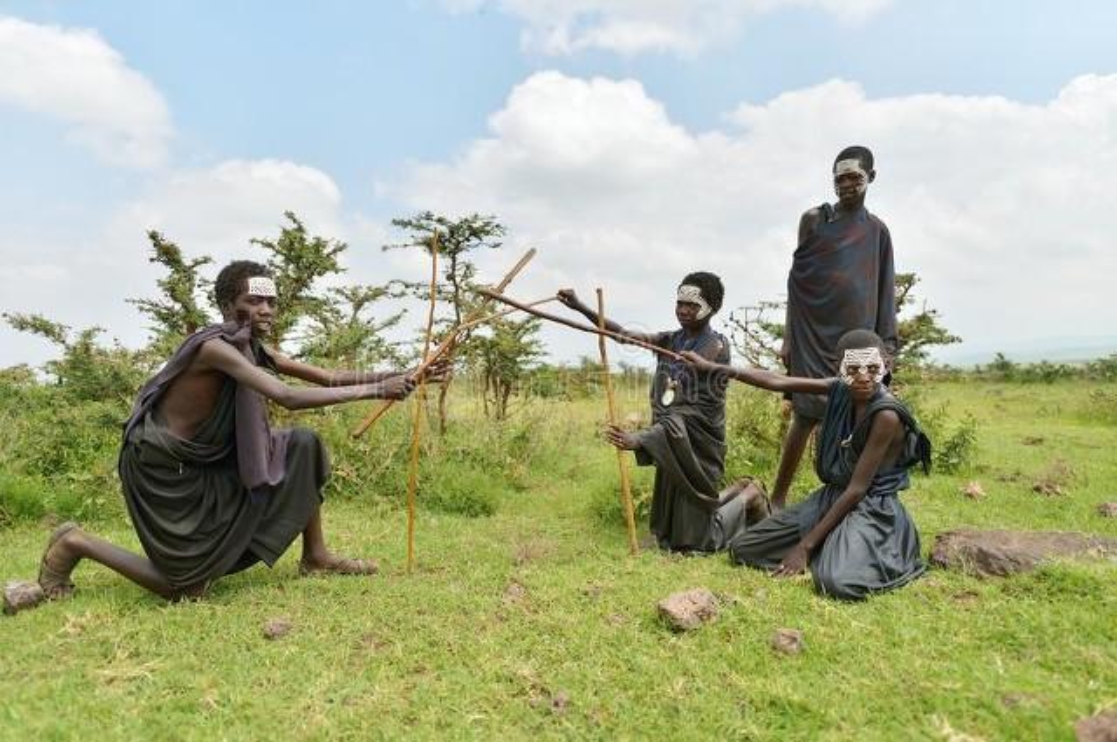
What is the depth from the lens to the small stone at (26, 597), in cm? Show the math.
Opposite edges: (0, 597), (46, 597)
Actual size across the view ≈ 24.0 cm
Size in the image = 46 − 0 = 46 px
Focal length ≈ 810 px
Distance = focal length × actual size ÷ size in the image = 810 × 24.0 ÷ 46 = 422.6 cm
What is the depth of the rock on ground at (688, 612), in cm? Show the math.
Opposite edges: (659, 615), (719, 603)
Actual size across the view ≈ 28.2 cm
Size in the image = √((719 − 659)² + (615 − 603)²) = 61 px
Distance = focal length × actual size ÷ size in the image = 810 × 28.2 ÷ 61 = 374.5 cm
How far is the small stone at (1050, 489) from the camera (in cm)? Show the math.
Opposite edges: (1032, 485), (1064, 491)
Actual size across the view ≈ 28.7 cm
Size in the image = √((1064 − 1032)² + (491 − 485)²) = 33 px
Distance = focal length × actual size ÷ size in the image = 810 × 28.7 ÷ 33 = 704.5 cm
